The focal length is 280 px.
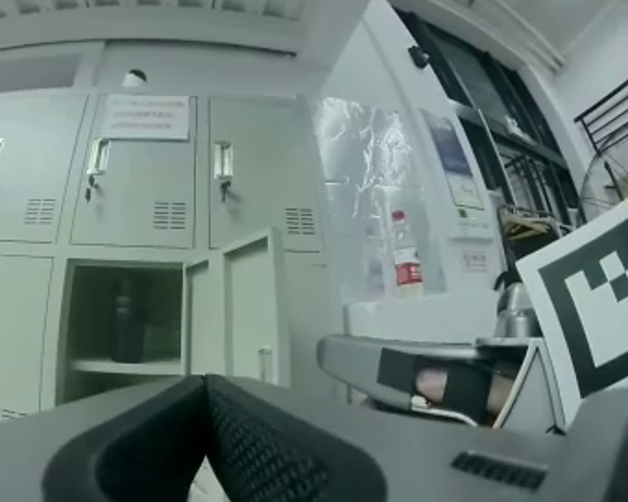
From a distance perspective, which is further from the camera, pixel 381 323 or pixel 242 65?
pixel 242 65

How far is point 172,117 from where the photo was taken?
1.979 feet

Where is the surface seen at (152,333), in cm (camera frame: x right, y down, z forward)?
(-36.3, 20.2, 56.2)

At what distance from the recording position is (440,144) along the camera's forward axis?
1851 millimetres

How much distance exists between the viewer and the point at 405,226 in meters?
0.808

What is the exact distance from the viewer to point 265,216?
0.640m

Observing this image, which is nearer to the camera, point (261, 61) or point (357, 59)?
point (261, 61)

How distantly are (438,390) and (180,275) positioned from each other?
614mm

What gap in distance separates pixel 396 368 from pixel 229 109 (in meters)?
0.745

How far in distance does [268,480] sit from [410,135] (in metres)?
1.952

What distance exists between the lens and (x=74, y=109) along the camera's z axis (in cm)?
48.6

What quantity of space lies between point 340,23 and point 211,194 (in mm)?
1464

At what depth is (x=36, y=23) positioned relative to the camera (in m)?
0.782

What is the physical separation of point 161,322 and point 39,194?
424mm

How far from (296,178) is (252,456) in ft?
2.231

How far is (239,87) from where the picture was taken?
132.6 centimetres

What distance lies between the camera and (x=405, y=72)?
79.83 inches

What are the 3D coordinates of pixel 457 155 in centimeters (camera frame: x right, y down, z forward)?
(99.0, -61.2, 189.6)

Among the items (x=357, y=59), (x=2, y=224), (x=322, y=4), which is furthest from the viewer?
(x=357, y=59)

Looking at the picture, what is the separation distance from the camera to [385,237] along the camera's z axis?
0.897 m

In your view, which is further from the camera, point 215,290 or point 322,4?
point 322,4

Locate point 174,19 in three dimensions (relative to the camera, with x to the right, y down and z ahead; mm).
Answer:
(-676, -1353, 1171)

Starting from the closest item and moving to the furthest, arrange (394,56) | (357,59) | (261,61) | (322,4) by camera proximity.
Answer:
(322,4), (261,61), (357,59), (394,56)
